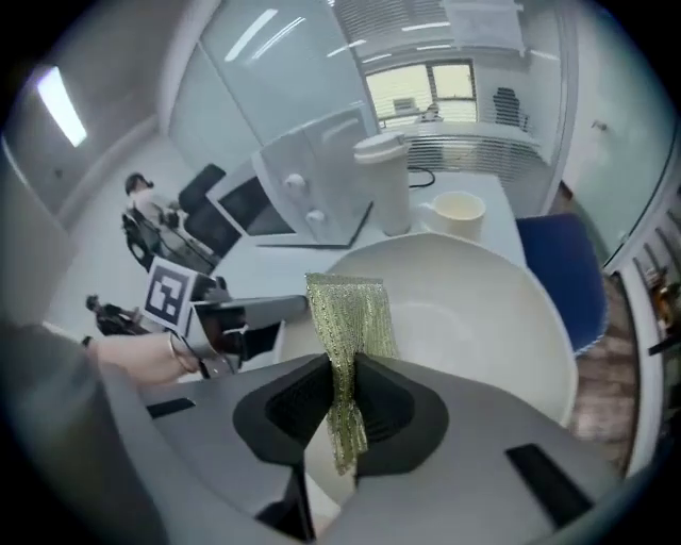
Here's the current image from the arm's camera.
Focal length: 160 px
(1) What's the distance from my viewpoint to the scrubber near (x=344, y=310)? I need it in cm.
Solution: 11.0 cm
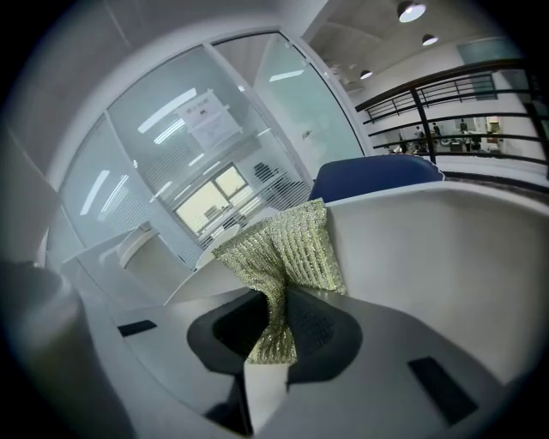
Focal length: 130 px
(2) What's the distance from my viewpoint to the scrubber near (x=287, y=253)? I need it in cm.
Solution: 10.3 cm
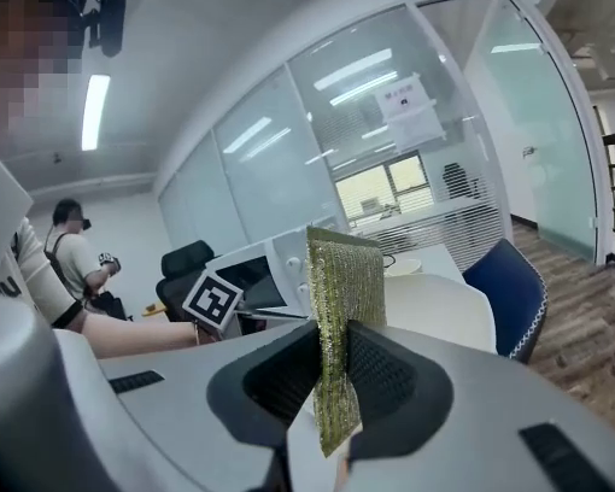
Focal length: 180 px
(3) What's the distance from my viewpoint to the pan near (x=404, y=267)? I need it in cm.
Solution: 39.3 cm
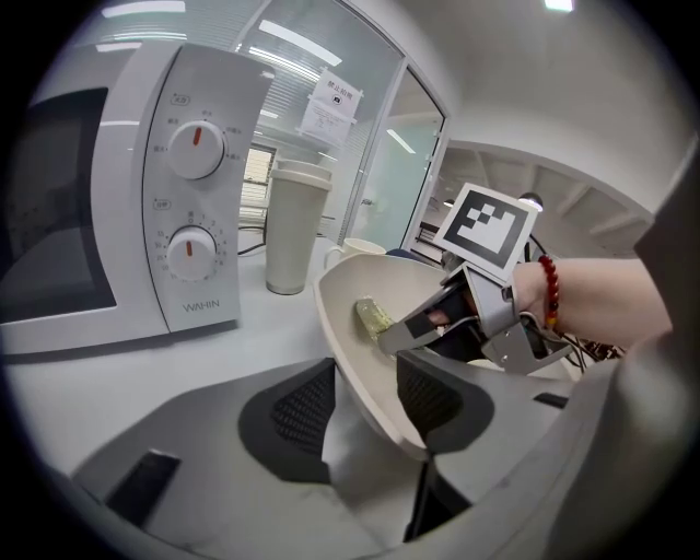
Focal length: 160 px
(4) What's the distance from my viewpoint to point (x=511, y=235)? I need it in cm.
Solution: 8.7 cm
